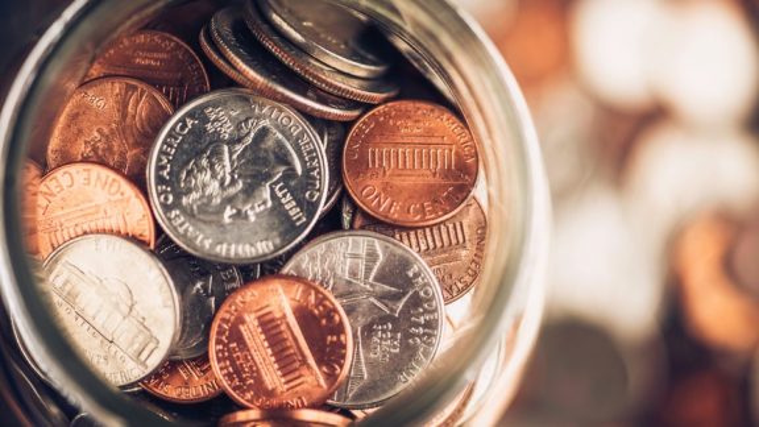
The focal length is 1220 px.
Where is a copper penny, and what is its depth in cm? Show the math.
Location: (281, 344)
Opposite edges: (208, 349), (351, 339)
Span in the image = sqrt((351 - 208)**2 + (349 - 339)**2) = 143 px
True span ~ 1.9 cm
Distance from the camera = focal length * true span / span in the image = 1220 * 1.9 / 143 = 16.2 cm
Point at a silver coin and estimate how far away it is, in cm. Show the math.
Location: (236, 177)
Opposite edges: (148, 174), (326, 181)
Span in the image = sqrt((326 - 148)**2 + (181 - 174)**2) = 178 px
True span ~ 2.4 cm
Distance from the camera = focal length * true span / span in the image = 1220 * 2.4 / 178 = 16.4 cm
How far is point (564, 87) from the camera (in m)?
0.193
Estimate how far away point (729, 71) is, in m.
0.198
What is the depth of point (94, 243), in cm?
16.8
